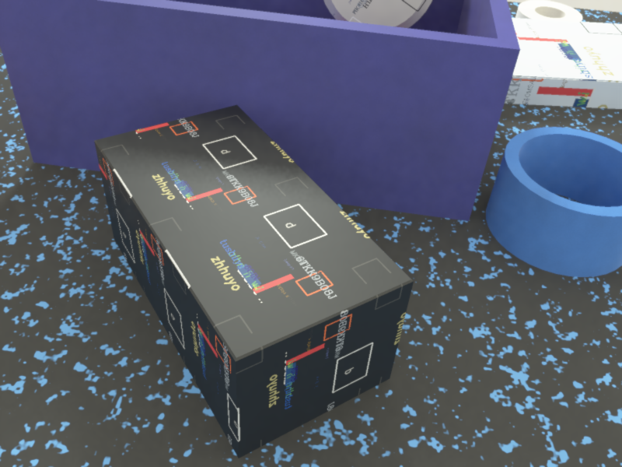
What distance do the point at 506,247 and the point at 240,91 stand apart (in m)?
0.191

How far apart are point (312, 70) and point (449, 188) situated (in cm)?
11.6

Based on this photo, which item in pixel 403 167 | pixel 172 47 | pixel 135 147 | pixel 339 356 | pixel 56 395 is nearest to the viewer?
pixel 339 356

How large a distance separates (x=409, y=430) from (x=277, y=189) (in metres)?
0.130

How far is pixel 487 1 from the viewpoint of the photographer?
1.265 ft

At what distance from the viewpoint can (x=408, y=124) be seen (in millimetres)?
367

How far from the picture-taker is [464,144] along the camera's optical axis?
37.0 centimetres

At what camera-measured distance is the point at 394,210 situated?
411 mm

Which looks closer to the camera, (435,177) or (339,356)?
(339,356)

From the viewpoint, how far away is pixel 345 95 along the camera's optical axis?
36.0 centimetres

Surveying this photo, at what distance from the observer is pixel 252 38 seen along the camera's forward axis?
34.5 centimetres

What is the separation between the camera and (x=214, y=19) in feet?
1.119

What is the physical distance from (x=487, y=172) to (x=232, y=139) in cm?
20.9

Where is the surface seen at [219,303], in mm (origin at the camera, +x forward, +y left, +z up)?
(245, 36, -28)

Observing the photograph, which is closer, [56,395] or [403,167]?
[56,395]

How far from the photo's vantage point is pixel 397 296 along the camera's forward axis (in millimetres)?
263

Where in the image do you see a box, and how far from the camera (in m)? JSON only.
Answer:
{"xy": [252, 272], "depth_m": 0.260}

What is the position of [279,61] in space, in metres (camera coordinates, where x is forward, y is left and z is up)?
(0.352, 0.018, 0.098)
